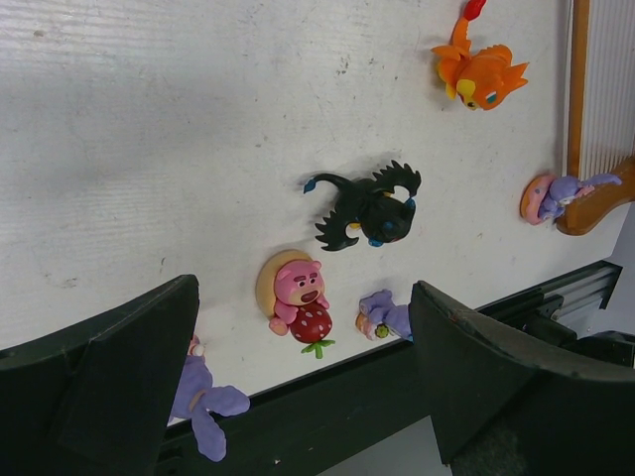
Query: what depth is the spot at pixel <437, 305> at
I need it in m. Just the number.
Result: 0.115
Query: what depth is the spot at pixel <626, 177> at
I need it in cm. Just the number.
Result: 54.8
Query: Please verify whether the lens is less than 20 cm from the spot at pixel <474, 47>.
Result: No
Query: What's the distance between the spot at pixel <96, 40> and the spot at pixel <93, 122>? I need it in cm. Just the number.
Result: 4.0
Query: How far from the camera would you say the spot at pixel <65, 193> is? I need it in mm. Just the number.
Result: 209
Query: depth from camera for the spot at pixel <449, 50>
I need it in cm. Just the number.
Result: 28.5
